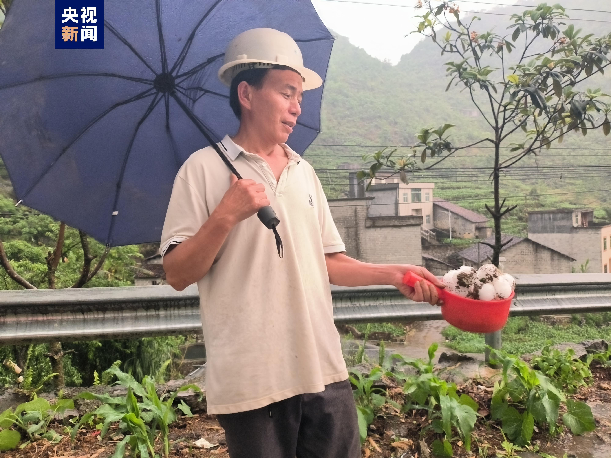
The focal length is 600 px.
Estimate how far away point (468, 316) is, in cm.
166.3
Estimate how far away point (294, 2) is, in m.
1.745
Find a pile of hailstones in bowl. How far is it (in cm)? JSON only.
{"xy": [480, 283], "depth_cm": 169.1}
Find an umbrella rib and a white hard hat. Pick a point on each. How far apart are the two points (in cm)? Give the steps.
Umbrella rib: at (127, 157), depth ≈ 178.8 cm
White hard hat: at (266, 55), depth ≈ 154.3 cm
Offset in the image plane ≈ 48.5 cm
Depth offset = 178.8 − 154.3 = 24.5 cm
Distance = √(offset in the image plane² + depth offset²) = √(48.5² + 24.5²) = 54.3 cm
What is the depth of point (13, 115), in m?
1.660
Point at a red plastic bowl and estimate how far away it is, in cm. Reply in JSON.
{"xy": [469, 309], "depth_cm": 165.7}
